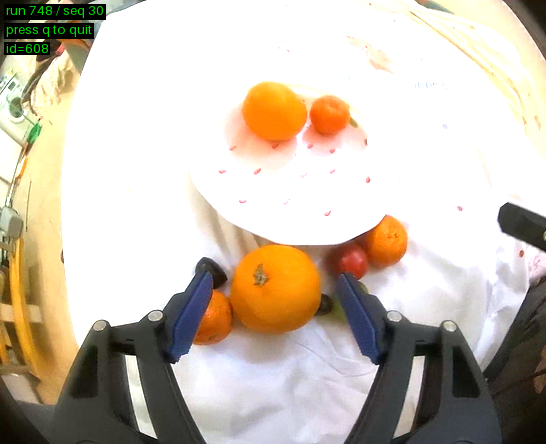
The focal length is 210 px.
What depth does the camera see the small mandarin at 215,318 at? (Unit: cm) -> About 11.7 cm
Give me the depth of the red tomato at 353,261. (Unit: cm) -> About 14.8 cm
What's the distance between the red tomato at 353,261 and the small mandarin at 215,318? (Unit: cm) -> About 10.5 cm
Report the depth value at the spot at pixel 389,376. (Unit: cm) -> About 4.3 cm
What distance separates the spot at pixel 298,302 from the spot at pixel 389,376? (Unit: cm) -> About 7.7 cm
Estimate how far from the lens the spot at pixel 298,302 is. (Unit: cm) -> About 11.8 cm
